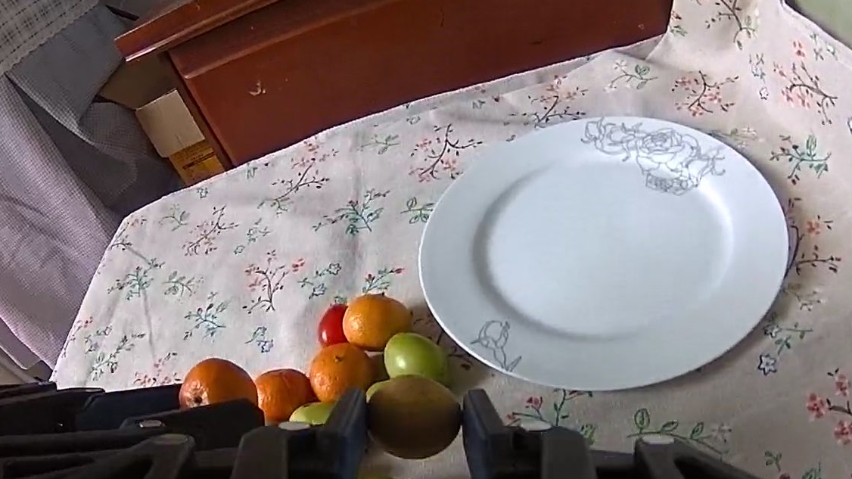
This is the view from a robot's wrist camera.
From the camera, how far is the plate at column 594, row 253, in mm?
290 millimetres.
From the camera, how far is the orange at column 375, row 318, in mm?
280 millimetres.
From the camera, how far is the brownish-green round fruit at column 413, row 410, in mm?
136 millimetres.
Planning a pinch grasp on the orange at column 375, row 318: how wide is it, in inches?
1.4 inches.
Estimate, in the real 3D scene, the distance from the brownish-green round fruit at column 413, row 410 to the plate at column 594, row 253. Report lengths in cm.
18.7 centimetres.
